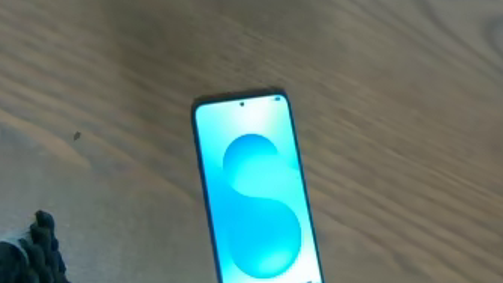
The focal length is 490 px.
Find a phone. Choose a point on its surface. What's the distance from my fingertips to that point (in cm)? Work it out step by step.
Where the fingertips would meet: at (285, 262), depth: about 9.5 cm
Phone: at (247, 148), depth: about 35.4 cm
Forward = object depth - fingertip depth = 35.4 - 9.5 = 25.9 cm
Right of the fingertips: about -3.0 cm
Down from the fingertips: about 0.9 cm
Distance = sqrt(forward^2 + right^2 + down^2) = sqrt(25.9^2 + (-3.0)^2 + 0.9^2) = 26.1 cm
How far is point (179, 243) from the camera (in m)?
0.33
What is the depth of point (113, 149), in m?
0.33
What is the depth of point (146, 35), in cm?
35.2
